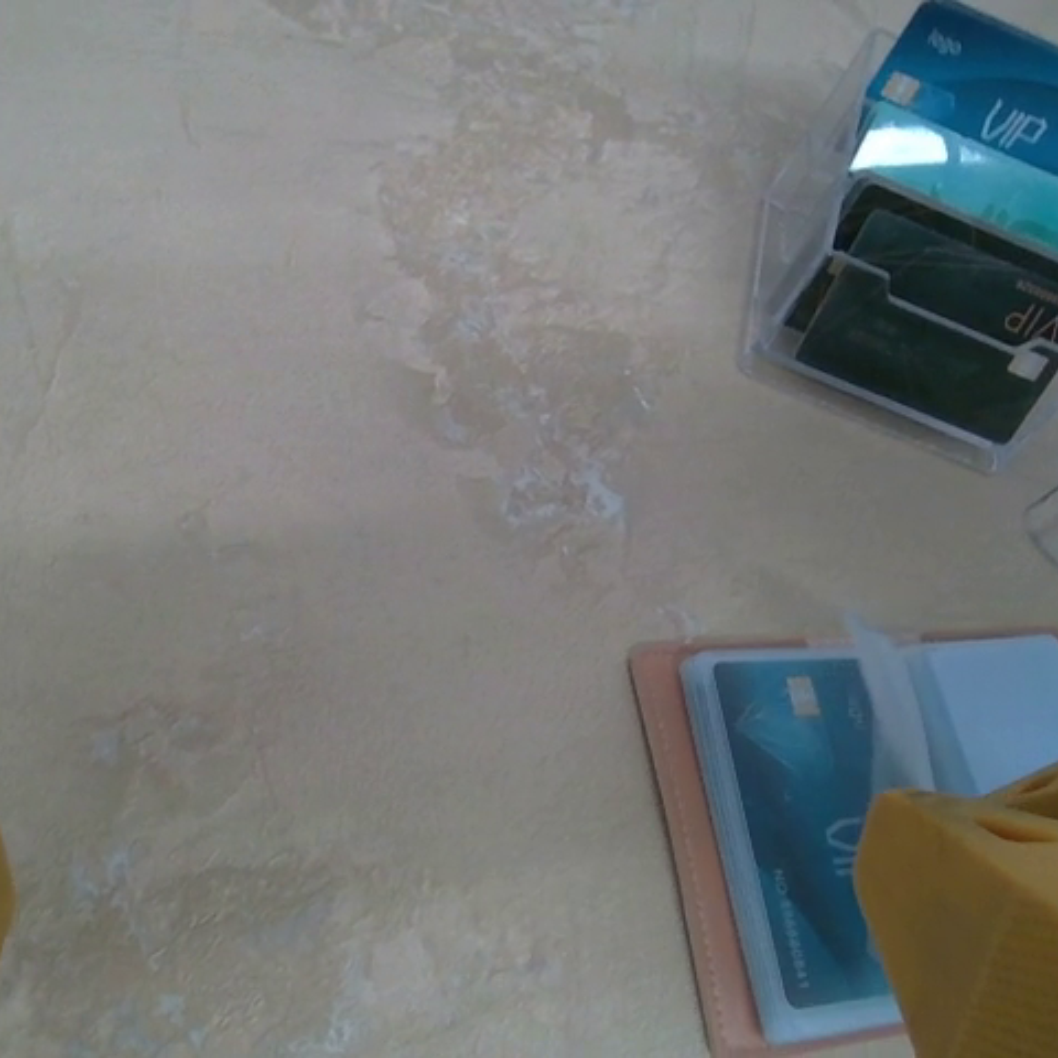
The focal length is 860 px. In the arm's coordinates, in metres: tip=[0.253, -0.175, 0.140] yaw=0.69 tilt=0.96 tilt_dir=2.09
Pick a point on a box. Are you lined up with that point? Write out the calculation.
Box: at (977, 419)
Spot straight below the gripper: (290, 910)
Gap right in the picture ≈ 0.229 m
Gap up in the picture ≈ 0.164 m
Picture right, in the arm's axes = (cos(yaw), sin(yaw)) = (cos(0.69), sin(0.69)) = (0.771, 0.637)
Picture up, in the arm's axes = (-sin(yaw), cos(yaw)) = (-0.637, 0.771)
Move = gap right × picture right + gap up × picture up = 0.229 × (0.771, 0.637) + 0.164 × (-0.637, 0.771) = (0.072, 0.272) m
Target = tip + move = (0.253, -0.175) + (0.072, 0.272) = (0.325, 0.097) m
Length of the move = √(0.072² + 0.272²) = 0.281 m
Lined up (within 0.02 m)? 0.281 ≥ 0.02, so no
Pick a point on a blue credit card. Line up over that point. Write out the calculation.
Blue credit card: at (794, 710)
Spot straight below the gripper: (290, 910)
Gap right in the picture ≈ 0.136 m
Gap up in the picture ≈ 0.054 m
Picture right, in the arm's axes = (cos(yaw), sin(yaw)) = (cos(0.69), sin(0.69)) = (0.771, 0.637)
Picture up, in the arm's axes = (-sin(yaw), cos(yaw)) = (-0.637, 0.771)
Move = gap right × picture right + gap up × picture up = 0.136 × (0.771, 0.637) + 0.054 × (-0.637, 0.771) = (0.070, 0.128) m
Target = tip + move = (0.253, -0.175) + (0.070, 0.128) = (0.323, -0.047) m
Length of the move = √(0.070² + 0.128²) = 0.146 m
Lined up already (within 0.02 m)? 0.146 ≥ 0.02, so no
